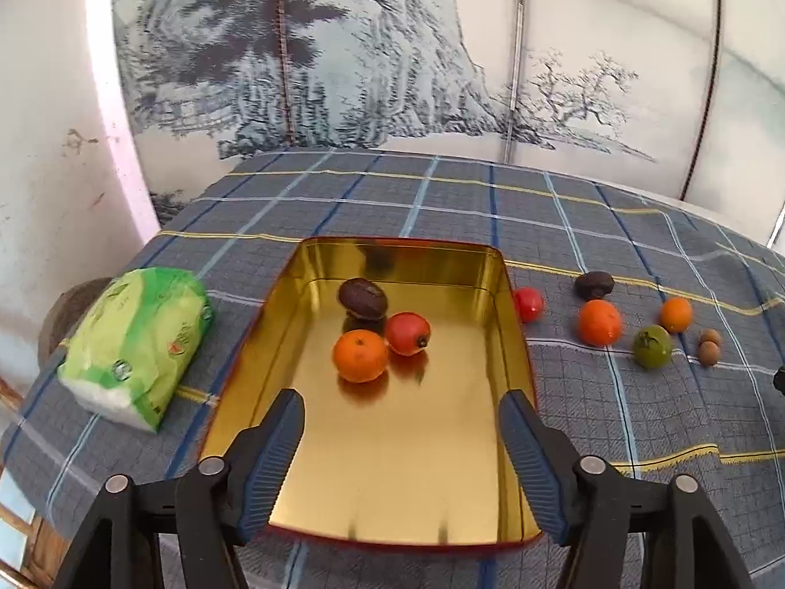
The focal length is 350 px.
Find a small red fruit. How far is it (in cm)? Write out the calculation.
Position in the image: (530, 304)
Edge pixels: (523, 287), (536, 320)
Size in the image = sqrt((536 - 523)^2 + (320 - 287)^2) = 35 px
Physical size ≈ 3.0 cm
Depth = focal length * physical size / size in the image = 350 * 3.0 / 35 = 30.0 cm
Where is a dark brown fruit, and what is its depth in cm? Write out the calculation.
Position in the image: (363, 299)
Edge pixels: (337, 291), (387, 308)
Size in the image = sqrt((387 - 337)^2 + (308 - 291)^2) = 53 px
Physical size ≈ 4.1 cm
Depth = focal length * physical size / size in the image = 350 * 4.1 / 53 = 27.1 cm
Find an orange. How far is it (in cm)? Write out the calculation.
Position in the image: (360, 356)
Edge pixels: (332, 356), (389, 356)
Size in the image = 389 - 332 = 57 px
Physical size ≈ 3.9 cm
Depth = focal length * physical size / size in the image = 350 * 3.9 / 57 = 23.9 cm
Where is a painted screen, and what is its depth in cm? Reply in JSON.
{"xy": [404, 30], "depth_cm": 55.0}
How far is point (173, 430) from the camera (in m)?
0.204
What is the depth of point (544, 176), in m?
0.572
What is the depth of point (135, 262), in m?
0.361
